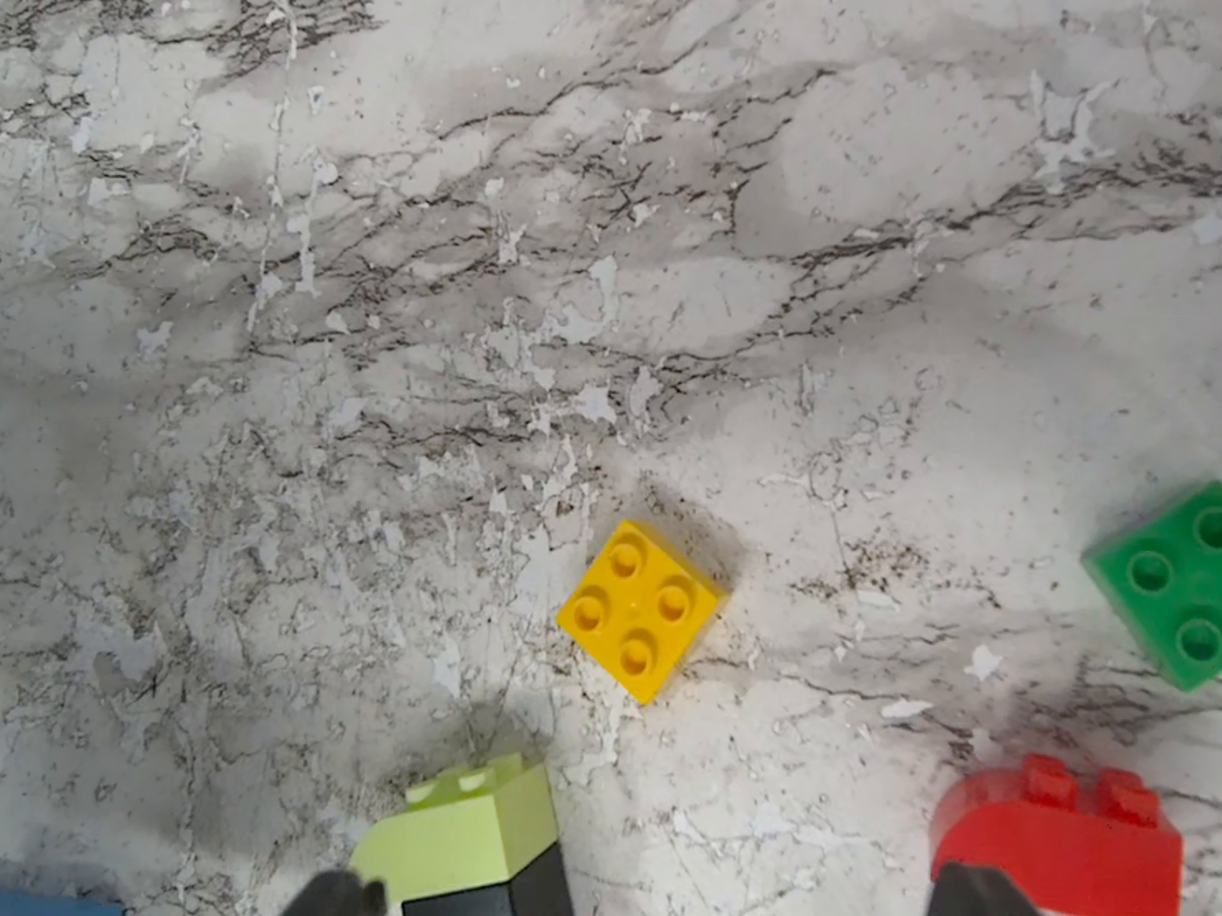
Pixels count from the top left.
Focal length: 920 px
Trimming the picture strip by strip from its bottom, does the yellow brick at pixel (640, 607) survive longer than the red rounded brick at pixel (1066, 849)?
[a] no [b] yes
b
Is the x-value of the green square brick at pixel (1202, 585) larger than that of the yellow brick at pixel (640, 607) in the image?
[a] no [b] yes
b
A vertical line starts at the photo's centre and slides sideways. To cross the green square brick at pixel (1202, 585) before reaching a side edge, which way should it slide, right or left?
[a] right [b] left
a
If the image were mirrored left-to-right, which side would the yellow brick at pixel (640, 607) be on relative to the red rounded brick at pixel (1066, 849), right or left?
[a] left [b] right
b
